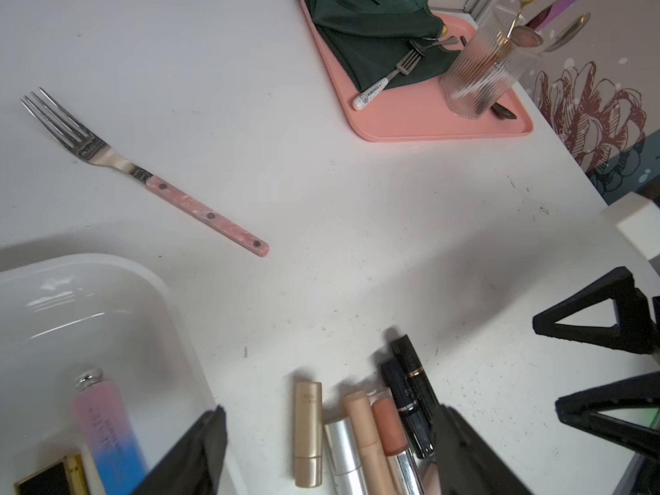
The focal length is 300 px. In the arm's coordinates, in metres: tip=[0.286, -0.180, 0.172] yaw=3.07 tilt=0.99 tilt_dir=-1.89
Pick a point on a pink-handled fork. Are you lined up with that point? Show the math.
Pink-handled fork: pixel (183, 202)
Going straight down, the gripper lands at: (254, 418)
Gap right in the image ~ -0.079 m
Gap up in the image ~ 0.157 m
Image right, in the arm's axes = (cos(yaw), sin(yaw)) = (cos(3.07), sin(3.07)) = (-0.997, 0.072)
Image up, in the arm's axes = (-sin(yaw), cos(yaw)) = (-0.072, -0.997)
Move = gap right * image right + gap up * image up = -0.079 * (-0.997, 0.072) + 0.157 * (-0.072, -0.997) = (0.067, -0.162) m
Goal = tip + move = (0.286, -0.180) + (0.067, -0.162) = (0.353, -0.342) m
Length of the move = sqrt(0.067**2 + (-0.162)**2) = 0.175 m
Lined up (within 0.02 m)? 0.175 >= 0.02, so no
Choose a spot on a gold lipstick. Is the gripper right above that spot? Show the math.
Gold lipstick: pixel (308, 434)
Going straight down, the gripper lands at: (254, 418)
Gap right in the image ~ 0.037 m
Gap up in the image ~ -0.009 m
Image right, in the arm's axes = (cos(yaw), sin(yaw)) = (cos(3.07), sin(3.07)) = (-0.997, 0.072)
Image up, in the arm's axes = (-sin(yaw), cos(yaw)) = (-0.072, -0.997)
Move = gap right * image right + gap up * image up = 0.037 * (-0.997, 0.072) + (-0.009) * (-0.072, -0.997) = (-0.036, 0.012) m
Goal = tip + move = (0.286, -0.180) + (-0.036, 0.012) = (0.250, -0.168) m
Length of the move = sqrt((-0.036)**2 + 0.012**2) = 0.038 m
Lined up (within 0.02 m)? 0.038 >= 0.02, so no
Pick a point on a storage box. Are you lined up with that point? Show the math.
Storage box: pixel (165, 303)
Going straight down, the gripper lands at: (254, 418)
Gap right in the image ~ -0.067 m
Gap up in the image ~ 0.056 m
Image right, in the arm's axes = (cos(yaw), sin(yaw)) = (cos(3.07), sin(3.07)) = (-0.997, 0.072)
Image up, in the arm's axes = (-sin(yaw), cos(yaw)) = (-0.072, -0.997)
Move = gap right * image right + gap up * image up = -0.067 * (-0.997, 0.072) + 0.056 * (-0.072, -0.997) = (0.063, -0.061) m
Goal = tip + move = (0.286, -0.180) + (0.063, -0.061) = (0.349, -0.241) m
Length of the move = sqrt(0.063**2 + (-0.061)**2) = 0.088 m
Lined up (within 0.02 m)? 0.088 >= 0.02, so no
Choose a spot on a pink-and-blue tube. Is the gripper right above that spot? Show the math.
Pink-and-blue tube: pixel (108, 443)
Going straight down, the gripper lands at: (254, 418)
Gap right in the image ~ -0.086 m
Gap up in the image ~ -0.012 m
Image right, in the arm's axes = (cos(yaw), sin(yaw)) = (cos(3.07), sin(3.07)) = (-0.997, 0.072)
Image up, in the arm's axes = (-sin(yaw), cos(yaw)) = (-0.072, -0.997)
Move = gap right * image right + gap up * image up = -0.086 * (-0.997, 0.072) + (-0.012) * (-0.072, -0.997) = (0.087, 0.006) m
Goal = tip + move = (0.286, -0.180) + (0.087, 0.006) = (0.373, -0.174) m
Length of the move = sqrt(0.087**2 + 0.006**2) = 0.087 m
Lined up (within 0.02 m)? 0.087 >= 0.02, so no
